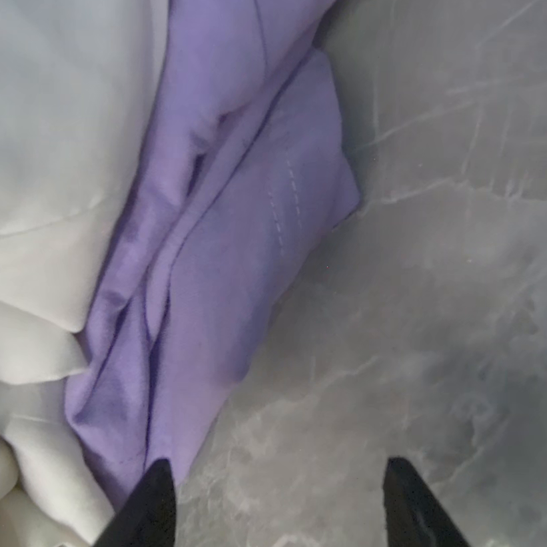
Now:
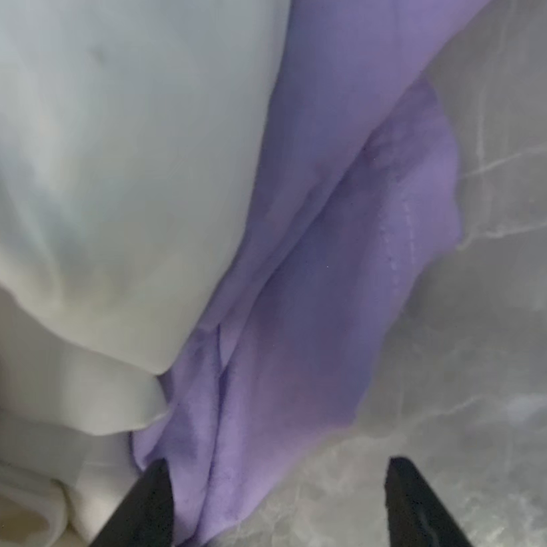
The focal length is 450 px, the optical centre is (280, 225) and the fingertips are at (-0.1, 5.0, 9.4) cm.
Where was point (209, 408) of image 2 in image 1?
[138, 373]
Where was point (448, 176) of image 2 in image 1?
[334, 144]
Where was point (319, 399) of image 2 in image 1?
[222, 358]
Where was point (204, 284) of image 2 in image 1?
[78, 235]
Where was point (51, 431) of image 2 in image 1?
out of view
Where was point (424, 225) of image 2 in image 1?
[309, 190]
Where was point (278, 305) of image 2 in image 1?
[187, 271]
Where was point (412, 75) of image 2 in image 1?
[279, 49]
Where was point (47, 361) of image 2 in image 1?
out of view
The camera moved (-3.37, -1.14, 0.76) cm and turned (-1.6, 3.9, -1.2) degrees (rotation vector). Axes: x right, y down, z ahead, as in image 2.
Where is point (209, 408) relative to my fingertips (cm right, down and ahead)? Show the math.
Same point in image 1: (138, 373)
Lens distortion: small
Without the rotation = (138, 373) rotated by (1.6, -3.9, 1.2) degrees = (102, 359)
Disparity in x = 102 - 209 = -107 px
Pixels from centre = 102 - 280 = -178 px
Depth = (focal length * move right - pixels from centre * move ahead) / disparity = (450 * (-3.37) - (-178) * 0.76) / (-107) = (-1516.5 - (-135.28)) / (-107) = -1381.22 / (-107) = 12.9 cm
Right of the camera ≈ -2.0 cm
Down from the camera ≈ 4.9 cm
Offset = (right, down, depth) - fingertips = (-2.0, 4.9, 12.9) - (-0.1, 5.0, 9.4) = (-1.9, -0.1, 3.5) cm
Between the fingers? no
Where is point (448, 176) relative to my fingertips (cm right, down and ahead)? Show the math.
Same point in image 1: (334, 144)
Lens distortion: small
Without the rotation = (334, 144) rotated by (1.6, -3.9, 1.2) degrees = (305, 132)
Disparity in x = 305 - 448 = -143 px
Pixels from centre = 305 - 280 = 25 px
Depth = (focal length * move right - pixels from centre * move ahead) / disparity = (450 * (-3.37) - 25 * 0.76) / (-143) = (-1516.5 - 19) / (-143) = -1535.5 / (-143) = 10.7 cm
Right of the camera = (x - centre x) * depth / focal length = (448 - 280) * 10.7 / 450 = 4.0 cm
Down from the camera = (y - centre y) * depth / focal length = (176 - 225) * 10.7 / 450 = -1.2 cm
Offset = (right, down, depth) - fingertips = (4.0, -1.2, 10.7) - (-0.1, 5.0, 9.4) = (4.1, -6.2, 1.3) cm
Between the fingers? no
